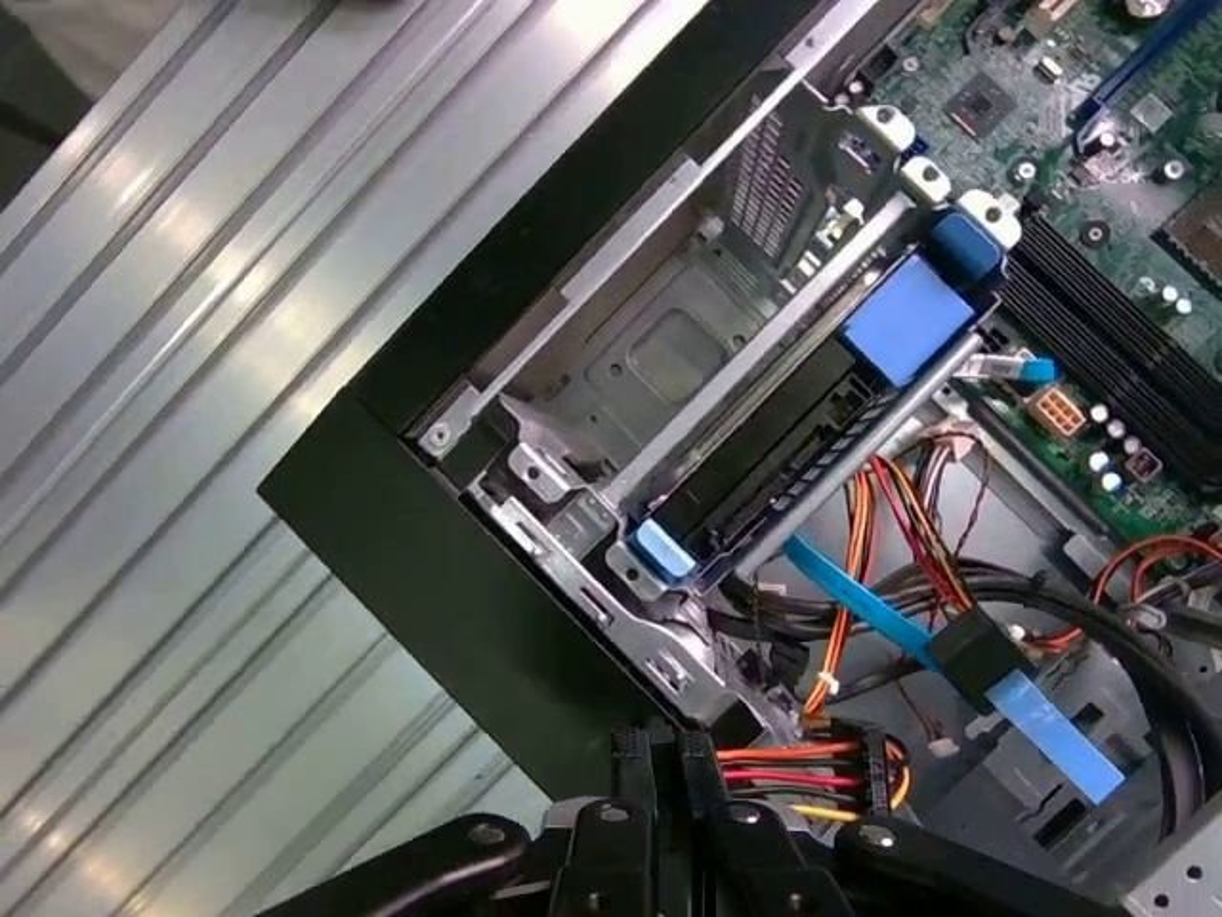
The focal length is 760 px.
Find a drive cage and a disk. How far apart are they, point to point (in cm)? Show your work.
Drive cage: at (631, 365), depth ≈ 34.5 cm
Disk: at (802, 430), depth ≈ 19.2 cm
Difference in the image plane ≈ 5.4 cm
Depth difference = 34.5 - 19.2 = 15.3 cm
Distance = √(difference in the image plane² + depth difference²) = √(5.4² + 15.3²) = 16.2 cm
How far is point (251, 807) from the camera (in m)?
0.372
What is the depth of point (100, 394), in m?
0.378
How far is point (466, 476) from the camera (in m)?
0.185
